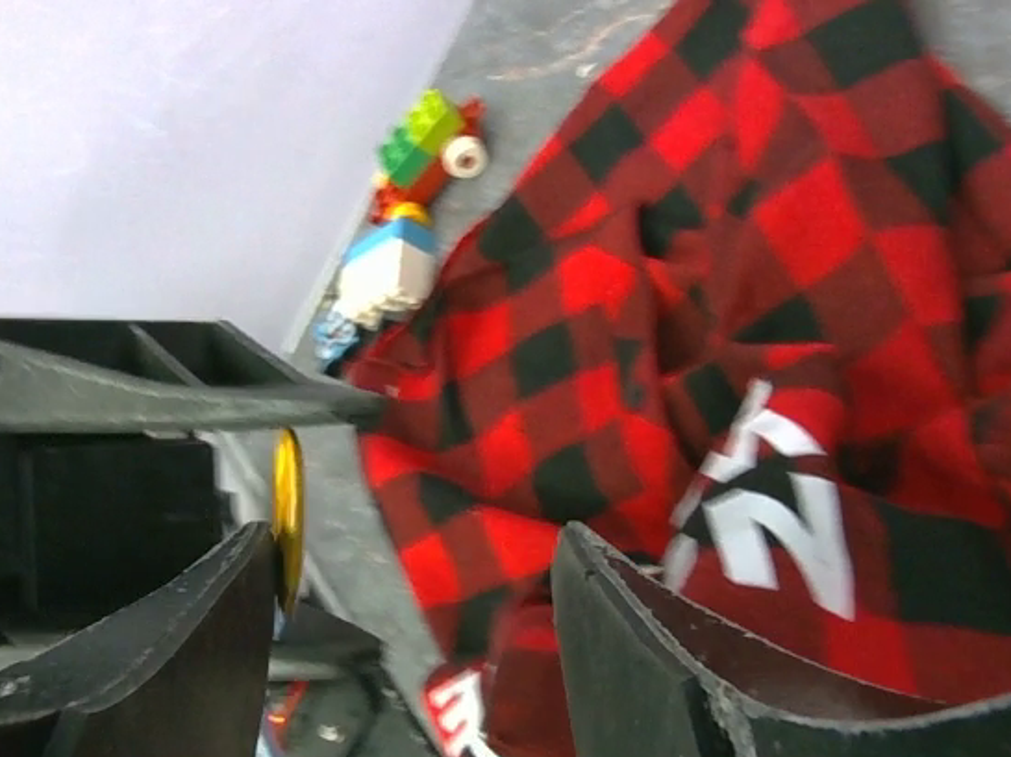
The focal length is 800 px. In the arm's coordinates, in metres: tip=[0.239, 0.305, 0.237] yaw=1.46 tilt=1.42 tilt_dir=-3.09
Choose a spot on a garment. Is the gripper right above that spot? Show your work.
Garment: pixel (867, 328)
Where the gripper would land: (844, 678)
Gap right in the image ≈ 0.042 m
Gap up in the image ≈ 0.118 m
Image right, in the arm's axes = (cos(yaw), sin(yaw)) = (cos(1.46), sin(1.46)) = (0.111, 0.994)
Image up, in the arm's axes = (-sin(yaw), cos(yaw)) = (-0.994, 0.111)
Move = gap right × image right + gap up × image up = 0.042 × (0.111, 0.994) + 0.118 × (-0.994, 0.111) = (-0.113, 0.055) m
Goal = tip + move = (0.239, 0.305) + (-0.113, 0.055) = (0.126, 0.360) m
Distance to move = √((-0.113)² + 0.055²) = 0.126 m
Lined up (within 0.02 m)? 0.126 ≥ 0.02, so no
